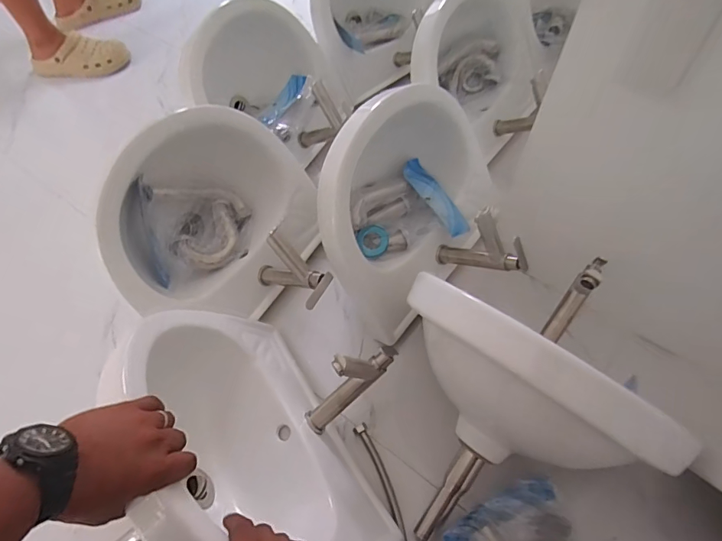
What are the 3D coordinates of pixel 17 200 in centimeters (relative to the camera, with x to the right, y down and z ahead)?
(-82.8, -16.9, 106.9)

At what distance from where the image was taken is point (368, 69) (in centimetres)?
118.9

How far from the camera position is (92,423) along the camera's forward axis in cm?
37.9

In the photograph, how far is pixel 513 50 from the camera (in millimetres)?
1090

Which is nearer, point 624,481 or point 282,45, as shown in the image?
point 624,481

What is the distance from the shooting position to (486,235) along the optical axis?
73.3 cm

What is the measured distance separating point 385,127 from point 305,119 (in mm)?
252

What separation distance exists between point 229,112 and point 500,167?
61.0cm

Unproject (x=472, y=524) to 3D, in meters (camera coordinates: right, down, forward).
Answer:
(0.155, 0.354, 0.617)

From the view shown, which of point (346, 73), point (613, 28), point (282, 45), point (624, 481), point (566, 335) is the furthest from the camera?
point (346, 73)

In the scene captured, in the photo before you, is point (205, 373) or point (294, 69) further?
point (294, 69)

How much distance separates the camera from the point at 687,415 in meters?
0.775

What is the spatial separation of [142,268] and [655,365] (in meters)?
0.924

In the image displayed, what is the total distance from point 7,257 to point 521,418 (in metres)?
1.111

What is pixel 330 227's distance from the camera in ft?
2.252

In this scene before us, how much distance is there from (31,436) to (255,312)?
0.500m

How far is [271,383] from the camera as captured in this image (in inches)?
26.95

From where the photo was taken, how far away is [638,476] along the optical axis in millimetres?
688

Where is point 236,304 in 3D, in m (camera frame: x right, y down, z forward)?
(-0.227, 0.062, 0.808)

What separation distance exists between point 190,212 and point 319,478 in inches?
19.53

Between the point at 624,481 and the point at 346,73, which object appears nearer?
the point at 624,481

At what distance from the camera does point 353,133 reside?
0.669m

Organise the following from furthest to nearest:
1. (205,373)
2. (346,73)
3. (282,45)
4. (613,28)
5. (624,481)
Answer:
(346,73), (282,45), (624,481), (205,373), (613,28)
